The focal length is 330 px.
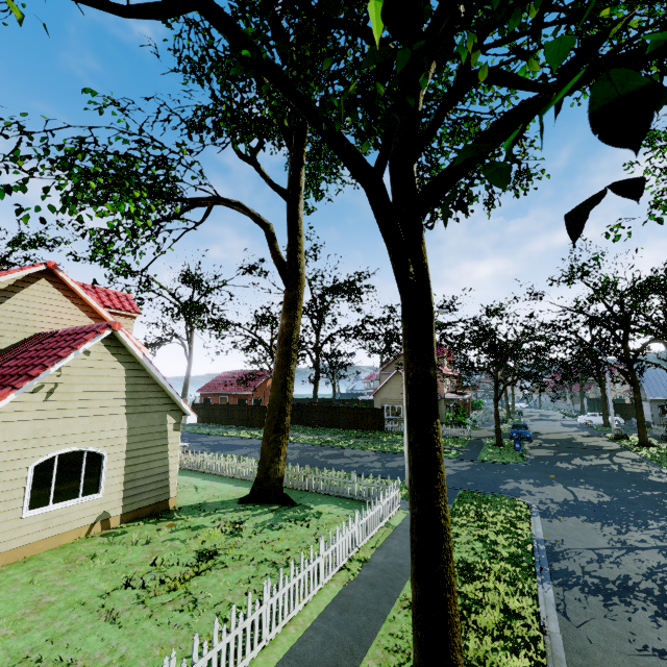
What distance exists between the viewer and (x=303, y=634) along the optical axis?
635 centimetres

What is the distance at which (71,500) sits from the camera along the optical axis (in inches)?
388

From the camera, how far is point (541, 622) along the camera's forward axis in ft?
22.4

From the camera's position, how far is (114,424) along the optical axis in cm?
1103

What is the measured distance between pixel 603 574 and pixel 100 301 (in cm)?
2109

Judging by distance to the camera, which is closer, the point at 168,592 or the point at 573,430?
the point at 168,592

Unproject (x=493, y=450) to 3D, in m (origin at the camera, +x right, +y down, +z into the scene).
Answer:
(11.68, 8.56, 24.34)

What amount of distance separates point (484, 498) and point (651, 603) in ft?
22.4

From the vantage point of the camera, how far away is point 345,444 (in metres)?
27.3

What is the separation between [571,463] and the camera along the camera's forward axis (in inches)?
830

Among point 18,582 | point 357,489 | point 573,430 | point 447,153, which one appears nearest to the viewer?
point 18,582

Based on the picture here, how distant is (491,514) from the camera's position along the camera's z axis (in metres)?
12.4

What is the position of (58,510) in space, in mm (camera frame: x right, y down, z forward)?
(-7881, 5069, 9570)

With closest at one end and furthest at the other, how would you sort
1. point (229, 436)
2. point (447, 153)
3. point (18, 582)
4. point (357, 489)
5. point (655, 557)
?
point (18, 582) → point (655, 557) → point (357, 489) → point (447, 153) → point (229, 436)

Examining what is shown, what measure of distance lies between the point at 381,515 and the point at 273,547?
3.82m

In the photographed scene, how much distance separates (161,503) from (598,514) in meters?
16.4

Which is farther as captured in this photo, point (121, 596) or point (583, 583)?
point (583, 583)

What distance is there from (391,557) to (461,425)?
23.8 metres

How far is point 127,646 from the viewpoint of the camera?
5.91 metres

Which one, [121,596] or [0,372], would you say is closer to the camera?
[121,596]

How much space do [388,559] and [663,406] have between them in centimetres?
4530

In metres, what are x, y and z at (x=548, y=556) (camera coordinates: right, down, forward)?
(6.18, 6.39, 9.57)

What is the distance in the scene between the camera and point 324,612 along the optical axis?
6.97m
